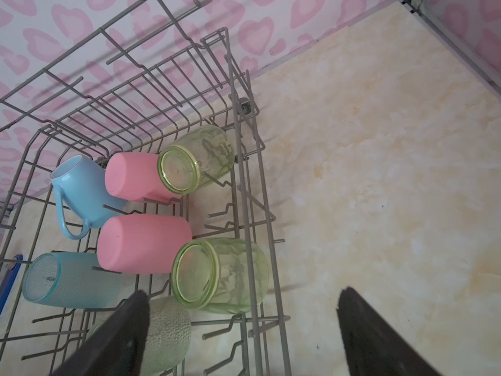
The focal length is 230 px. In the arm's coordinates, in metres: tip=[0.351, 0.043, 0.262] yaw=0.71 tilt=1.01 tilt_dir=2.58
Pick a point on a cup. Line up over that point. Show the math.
Cup: at (141, 240)
Going straight down, the gripper lands at: (321, 301)
Offset right in the image ≈ -0.185 m
Offset up in the image ≈ 0.062 m
Image right, in the arm's axes = (cos(yaw), sin(yaw)) = (cos(0.71), sin(0.71)) = (0.758, 0.652)
Image up, in the arm's axes = (-sin(yaw), cos(yaw)) = (-0.652, 0.758)
Move = offset right * image right + offset up * image up = -0.185 * (0.758, 0.652) + 0.062 * (-0.652, 0.758) = (-0.181, -0.074) m
Goal = tip + move = (0.351, 0.043) + (-0.181, -0.074) = (0.170, -0.031) m
Length of the move = sqrt((-0.181)^2 + (-0.074)^2) = 0.196 m
Lined up to begin with (within 0.02 m)? 0.196 >= 0.02, so no
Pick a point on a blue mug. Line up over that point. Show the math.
Blue mug: at (78, 177)
Going straight down, the gripper lands at: (321, 301)
Offset right in the image ≈ -0.328 m
Offset up in the image ≈ 0.163 m
Image right, in the arm's axes = (cos(yaw), sin(yaw)) = (cos(0.71), sin(0.71)) = (0.758, 0.652)
Image up, in the arm's axes = (-sin(yaw), cos(yaw)) = (-0.652, 0.758)
Move = offset right * image right + offset up * image up = -0.328 * (0.758, 0.652) + 0.163 * (-0.652, 0.758) = (-0.355, -0.090) m
Goal = tip + move = (0.351, 0.043) + (-0.355, -0.090) = (-0.004, -0.047) m
Length of the move = sqrt((-0.355)^2 + (-0.090)^2) = 0.366 m
Lined up to begin with (within 0.02 m)? 0.366 >= 0.02, so no
